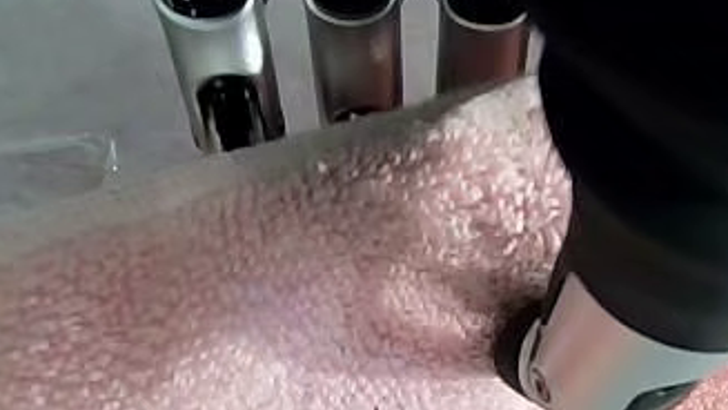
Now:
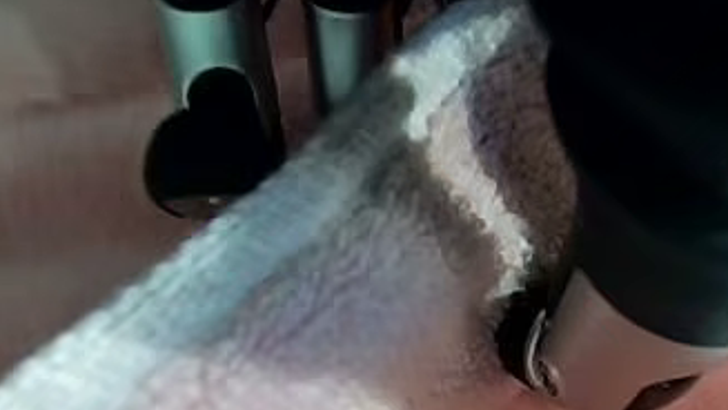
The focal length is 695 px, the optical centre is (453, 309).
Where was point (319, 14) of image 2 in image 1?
on the gripper
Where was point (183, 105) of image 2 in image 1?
on the gripper
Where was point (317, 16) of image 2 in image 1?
on the gripper
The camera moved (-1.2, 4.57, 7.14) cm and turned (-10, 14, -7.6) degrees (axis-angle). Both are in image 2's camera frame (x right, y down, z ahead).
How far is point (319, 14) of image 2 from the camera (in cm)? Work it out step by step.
In image 1: it moves with the camera, so can't triangulate
Estimated depth ≈ 11.3 cm
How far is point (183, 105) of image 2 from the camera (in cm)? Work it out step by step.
In image 1: it moves with the camera, so can't triangulate
Estimated depth ≈ 11.8 cm
